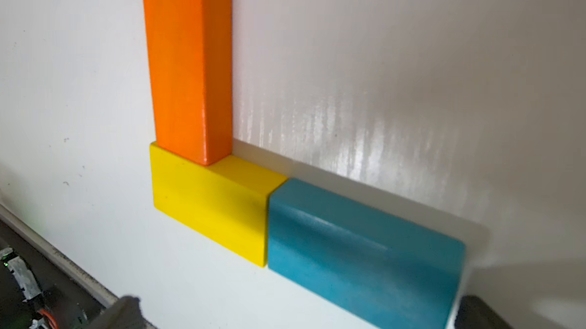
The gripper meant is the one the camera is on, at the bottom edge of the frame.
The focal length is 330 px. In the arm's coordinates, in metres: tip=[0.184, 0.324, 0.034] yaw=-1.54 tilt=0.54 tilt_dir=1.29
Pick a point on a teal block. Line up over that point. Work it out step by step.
Teal block: at (363, 265)
Spot straight below the gripper: (320, 281)
Offset right in the picture: about 0.013 m
Offset up in the picture: about 0.012 m
Picture right, in the arm's axes = (cos(yaw), sin(yaw)) = (cos(-1.54), sin(-1.54)) = (0.031, -1.000)
Picture up, in the arm's axes = (-sin(yaw), cos(yaw)) = (1.000, 0.031)
Move = offset right * picture right + offset up * picture up = 0.013 * (0.031, -1.000) + 0.012 * (1.000, 0.031) = (0.012, -0.013) m
Goal = tip + move = (0.184, 0.324) + (0.012, -0.013) = (0.196, 0.311) m
Length of the move = sqrt(0.012^2 + (-0.013)^2) = 0.018 m
Lined up before moving (within 0.02 m)? 0.018 < 0.02, so yes
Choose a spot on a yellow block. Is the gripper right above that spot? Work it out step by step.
Yellow block: at (210, 209)
Spot straight below the gripper: (320, 281)
Offset right in the picture: about -0.047 m
Offset up in the picture: about 0.012 m
Picture right, in the arm's axes = (cos(yaw), sin(yaw)) = (cos(-1.54), sin(-1.54)) = (0.031, -1.000)
Picture up, in the arm's axes = (-sin(yaw), cos(yaw)) = (1.000, 0.031)
Move = offset right * picture right + offset up * picture up = -0.047 * (0.031, -1.000) + 0.012 * (1.000, 0.031) = (0.011, 0.047) m
Goal = tip + move = (0.184, 0.324) + (0.011, 0.047) = (0.195, 0.371) m
Length of the move = sqrt(0.011^2 + 0.047^2) = 0.048 m
Lined up (within 0.02 m)? 0.048 >= 0.02, so no
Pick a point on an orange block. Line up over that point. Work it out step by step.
Orange block: at (185, 9)
Spot straight below the gripper: (320, 281)
Offset right in the picture: about -0.050 m
Offset up in the picture: about 0.081 m
Picture right, in the arm's axes = (cos(yaw), sin(yaw)) = (cos(-1.54), sin(-1.54)) = (0.031, -1.000)
Picture up, in the arm's axes = (-sin(yaw), cos(yaw)) = (1.000, 0.031)
Move = offset right * picture right + offset up * picture up = -0.050 * (0.031, -1.000) + 0.081 * (1.000, 0.031) = (0.079, 0.053) m
Goal = tip + move = (0.184, 0.324) + (0.079, 0.053) = (0.263, 0.377) m
Length of the move = sqrt(0.079^2 + 0.053^2) = 0.095 m
Lined up before moving (within 0.02 m)? 0.095 >= 0.02, so no
